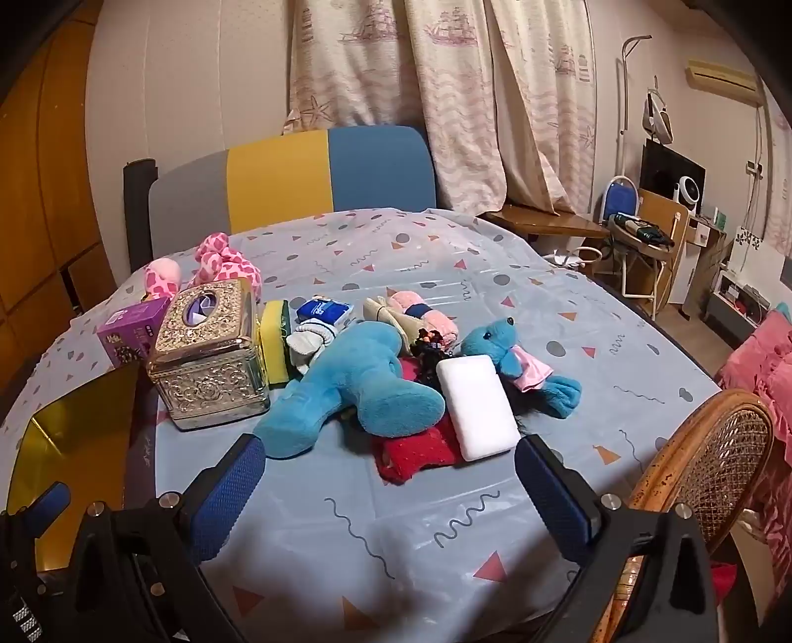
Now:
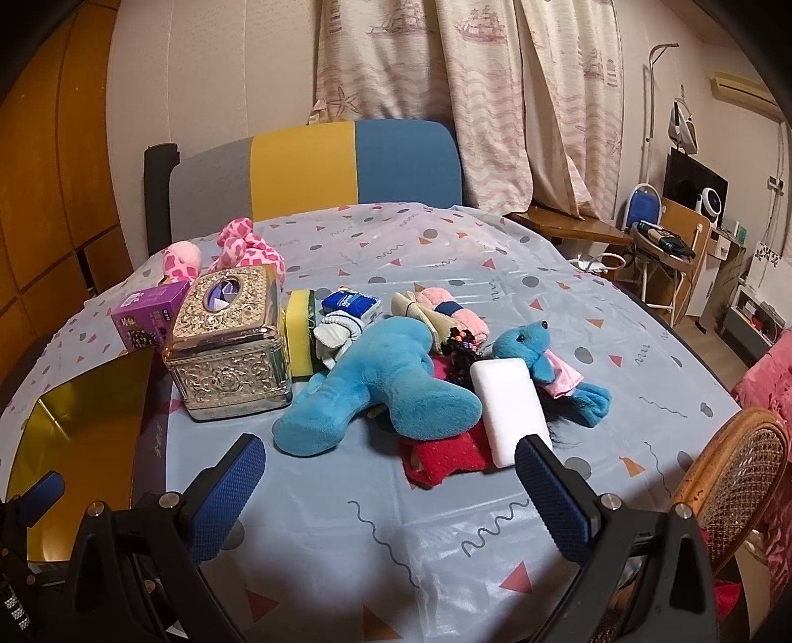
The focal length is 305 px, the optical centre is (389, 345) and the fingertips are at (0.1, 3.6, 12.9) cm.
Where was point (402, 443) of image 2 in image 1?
[374, 441]
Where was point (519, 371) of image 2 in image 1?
[485, 367]
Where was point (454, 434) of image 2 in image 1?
[419, 430]
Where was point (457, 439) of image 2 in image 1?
[423, 435]
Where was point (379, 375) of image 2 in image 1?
[347, 378]
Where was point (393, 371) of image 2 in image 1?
[360, 373]
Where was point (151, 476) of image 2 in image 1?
[142, 485]
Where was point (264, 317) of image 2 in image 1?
[239, 328]
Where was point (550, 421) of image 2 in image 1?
[519, 414]
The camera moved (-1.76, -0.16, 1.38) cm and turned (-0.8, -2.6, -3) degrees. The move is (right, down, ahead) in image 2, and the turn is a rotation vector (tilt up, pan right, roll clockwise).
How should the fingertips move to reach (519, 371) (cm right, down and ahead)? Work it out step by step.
Match in image 1: (485, 367)
Lens distortion: too large to triangulate
Depth by eye ≈ 26.1 cm
Right of the camera ≈ 11.9 cm
Down from the camera ≈ 2.4 cm
From the fingertips = (right, down, depth) − fingertips = (11.9, 2.4, 26.1) − (0.1, 3.6, 12.9) = (11.8, -1.2, 13.2) cm
Between the fingers? no
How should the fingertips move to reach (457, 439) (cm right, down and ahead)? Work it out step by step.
Match in image 1: (423, 435)
Lens distortion: too large to triangulate
Depth by eye ≈ 23.0 cm
Right of the camera ≈ 5.4 cm
Down from the camera ≈ 7.5 cm
From the fingertips = (right, down, depth) − fingertips = (5.4, 7.5, 23.0) − (0.1, 3.6, 12.9) = (5.3, 3.9, 10.1) cm
Between the fingers? no
